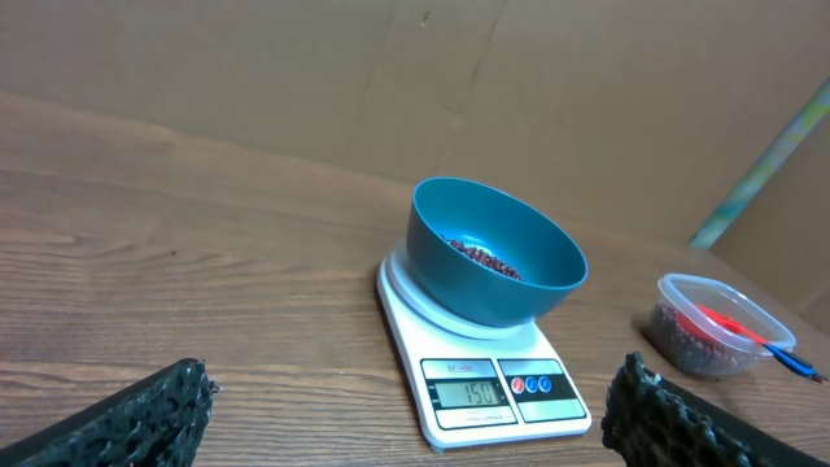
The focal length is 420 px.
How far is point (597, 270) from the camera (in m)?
0.64
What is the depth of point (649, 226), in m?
0.90
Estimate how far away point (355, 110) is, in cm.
58.6
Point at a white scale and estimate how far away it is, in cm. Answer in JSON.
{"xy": [494, 389], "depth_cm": 32.5}
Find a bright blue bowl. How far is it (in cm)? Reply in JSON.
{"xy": [464, 212], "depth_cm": 44.7}
